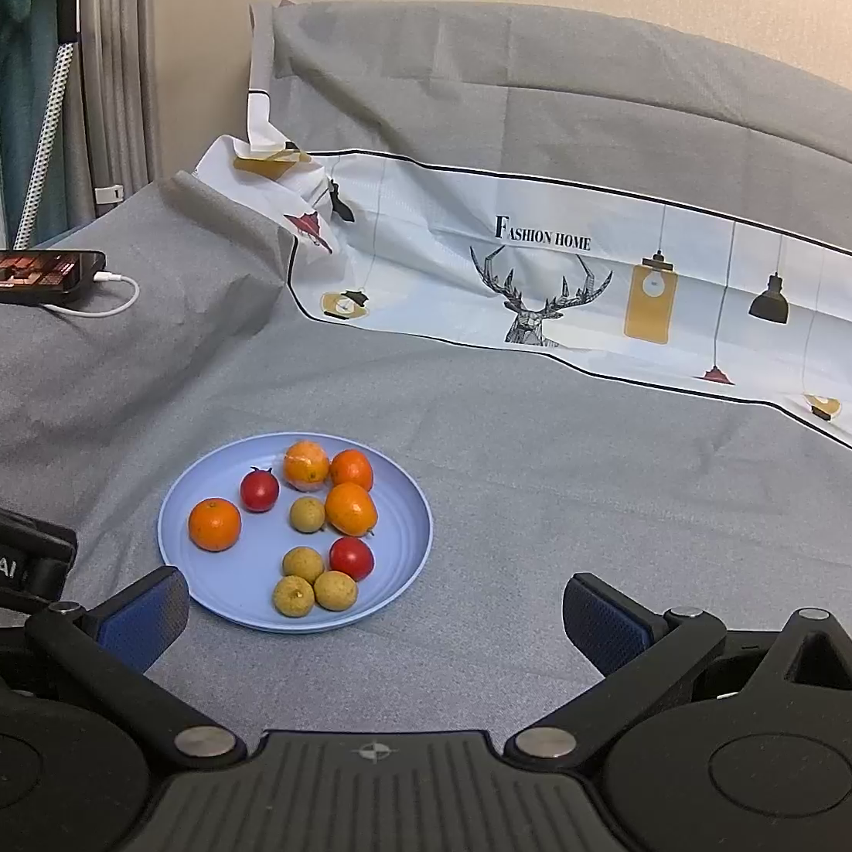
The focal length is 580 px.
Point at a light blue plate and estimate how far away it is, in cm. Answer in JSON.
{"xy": [406, 531], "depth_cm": 41.9}
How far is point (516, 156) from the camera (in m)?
0.65
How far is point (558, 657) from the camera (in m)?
0.35
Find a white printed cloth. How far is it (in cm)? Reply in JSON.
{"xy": [653, 291], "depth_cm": 66.5}
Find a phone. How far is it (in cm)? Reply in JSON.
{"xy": [15, 276], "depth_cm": 38.5}
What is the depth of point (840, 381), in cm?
58.5
